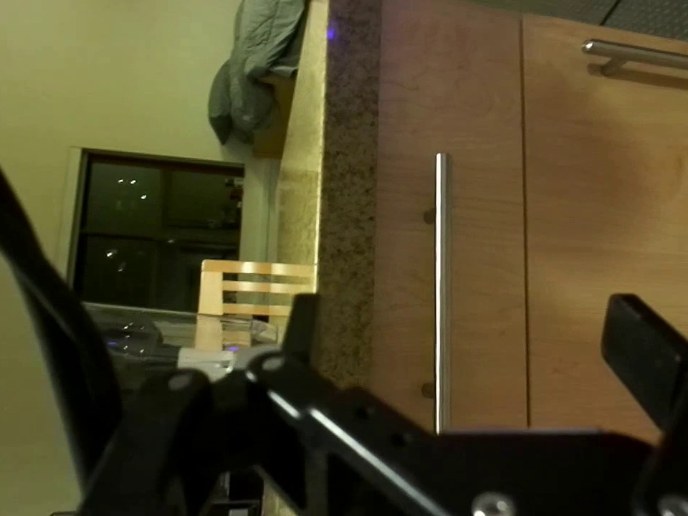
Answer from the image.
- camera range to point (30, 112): 4.78 m.
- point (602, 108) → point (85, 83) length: 5.35 m.
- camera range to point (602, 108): 0.45 m.
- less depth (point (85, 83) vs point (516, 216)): Point (516, 216).
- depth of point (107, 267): 4.95 m.
